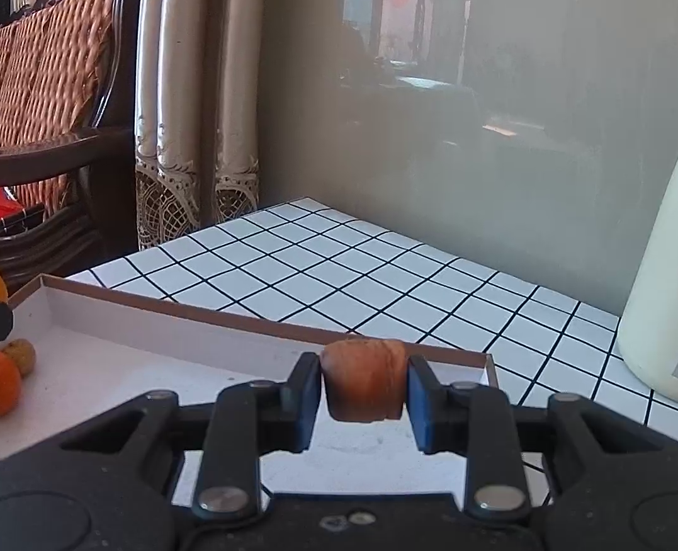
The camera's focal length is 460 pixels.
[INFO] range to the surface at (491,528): 5.2 centimeters
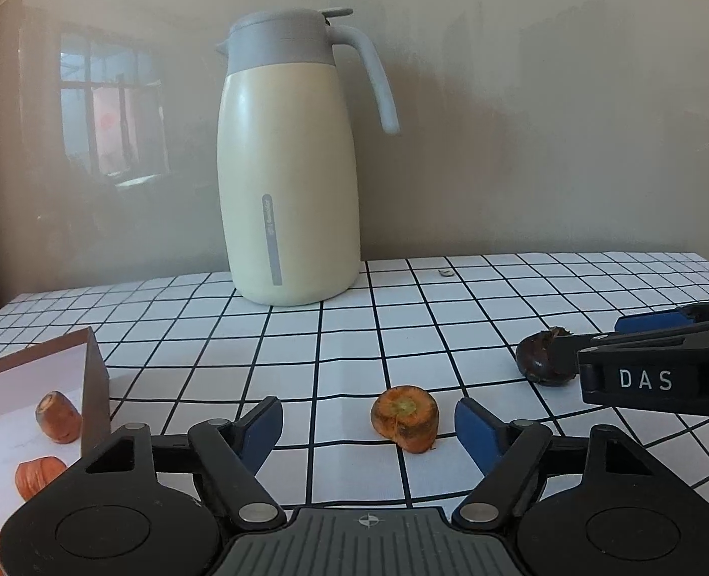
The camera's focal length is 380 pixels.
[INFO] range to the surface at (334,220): 33.1 centimeters
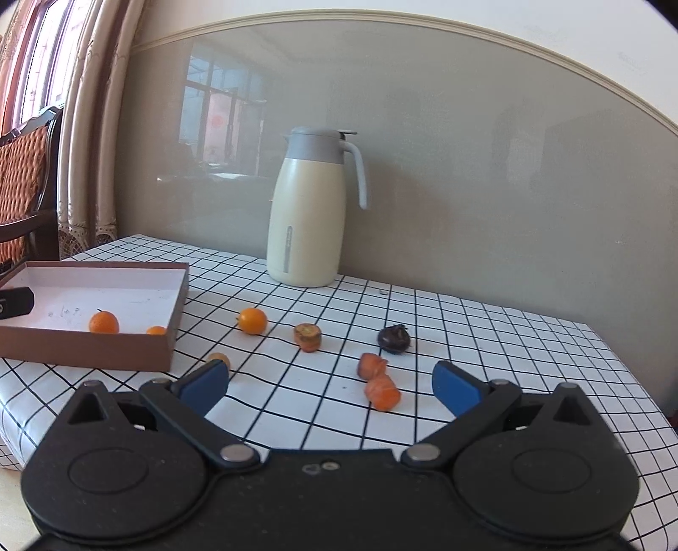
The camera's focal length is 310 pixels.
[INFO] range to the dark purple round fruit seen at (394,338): 38.9 centimeters
